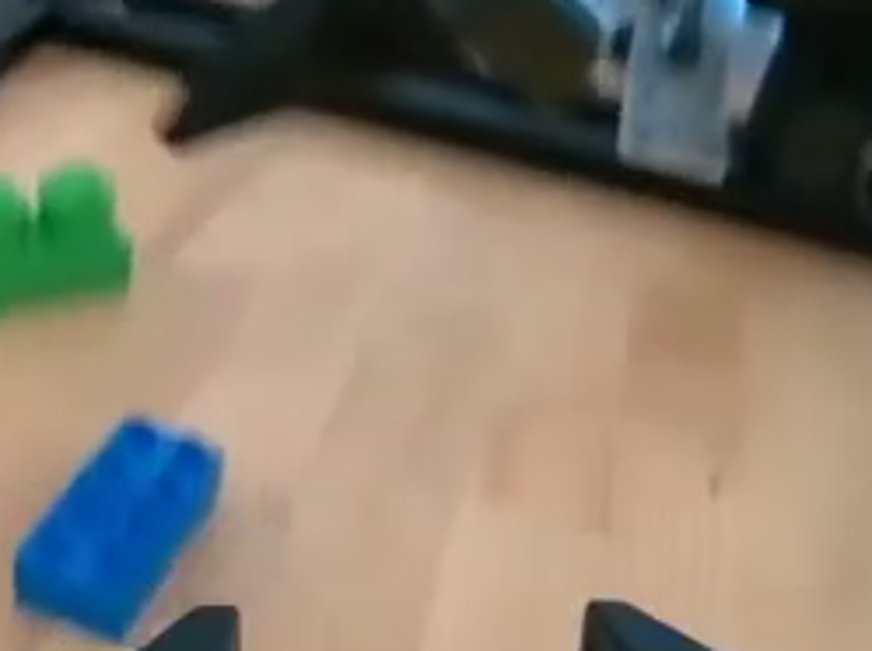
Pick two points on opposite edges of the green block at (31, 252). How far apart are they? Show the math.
Actual span ≈ 3.7 cm
Edges: (22, 197), (41, 304)
Span in the image = √((41 − 22)² + (304 − 197)²) = 109 px
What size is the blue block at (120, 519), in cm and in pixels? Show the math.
Actual span ≈ 6.5 cm
Edges: (53, 617), (181, 433)
Span in the image = √((181 − 53)² + (617 − 433)²) = 224 px
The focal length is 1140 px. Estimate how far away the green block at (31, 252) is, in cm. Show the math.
Depth = focal length × actual span ÷ span in the image = 1140 × 3.7 ÷ 109 = 38.7 cm
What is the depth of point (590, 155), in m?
0.52
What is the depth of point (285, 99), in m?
0.28
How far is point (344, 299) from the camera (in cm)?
42.9
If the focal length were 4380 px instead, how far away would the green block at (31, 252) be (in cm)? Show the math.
Depth = focal length × actual span ÷ span in the image = 4380 × 3.7 ÷ 109 = 148.7 cm
